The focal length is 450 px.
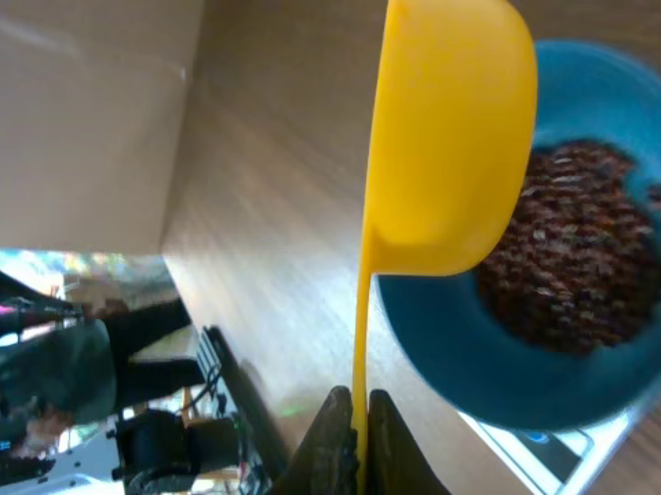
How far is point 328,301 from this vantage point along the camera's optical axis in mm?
479

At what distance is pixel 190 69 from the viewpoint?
88.2cm

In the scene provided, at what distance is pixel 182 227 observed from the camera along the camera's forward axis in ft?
2.95

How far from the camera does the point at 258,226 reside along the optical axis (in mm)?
623

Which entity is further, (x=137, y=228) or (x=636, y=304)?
(x=137, y=228)

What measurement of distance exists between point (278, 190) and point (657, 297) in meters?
0.45

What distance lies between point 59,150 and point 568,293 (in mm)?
885

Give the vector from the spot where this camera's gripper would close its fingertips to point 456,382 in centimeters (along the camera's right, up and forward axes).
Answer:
(5.7, -3.5, 12.9)

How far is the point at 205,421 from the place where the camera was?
0.57m

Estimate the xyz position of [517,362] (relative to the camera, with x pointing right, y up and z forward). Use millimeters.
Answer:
(103, -63, 238)

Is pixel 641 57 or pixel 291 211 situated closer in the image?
pixel 641 57

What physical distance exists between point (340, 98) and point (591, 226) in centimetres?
32.1

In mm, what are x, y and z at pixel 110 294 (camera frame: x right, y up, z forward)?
(-1253, -273, 2661)

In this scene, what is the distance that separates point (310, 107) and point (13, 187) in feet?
2.02

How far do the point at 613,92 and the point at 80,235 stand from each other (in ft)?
3.18

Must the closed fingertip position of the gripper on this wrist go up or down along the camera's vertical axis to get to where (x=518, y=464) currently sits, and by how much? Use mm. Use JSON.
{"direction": "down", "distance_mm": 103}

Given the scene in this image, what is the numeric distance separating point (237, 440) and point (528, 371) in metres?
0.44

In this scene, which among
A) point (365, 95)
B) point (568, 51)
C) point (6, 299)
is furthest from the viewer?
point (365, 95)

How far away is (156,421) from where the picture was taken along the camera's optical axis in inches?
20.73

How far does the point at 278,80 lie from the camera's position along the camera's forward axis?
23.26 inches

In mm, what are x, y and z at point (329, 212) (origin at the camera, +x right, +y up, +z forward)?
(0, 38, 484)

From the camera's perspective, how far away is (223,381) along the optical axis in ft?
2.12

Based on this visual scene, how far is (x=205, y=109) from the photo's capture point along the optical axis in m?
0.82

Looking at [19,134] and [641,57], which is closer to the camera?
[641,57]

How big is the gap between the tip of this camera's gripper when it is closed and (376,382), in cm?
33.1

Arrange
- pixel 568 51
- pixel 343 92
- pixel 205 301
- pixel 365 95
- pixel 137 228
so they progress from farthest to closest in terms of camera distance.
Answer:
pixel 137 228
pixel 205 301
pixel 343 92
pixel 365 95
pixel 568 51

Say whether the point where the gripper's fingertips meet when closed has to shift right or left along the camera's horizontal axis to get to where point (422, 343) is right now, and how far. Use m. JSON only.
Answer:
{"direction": "right", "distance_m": 0.044}
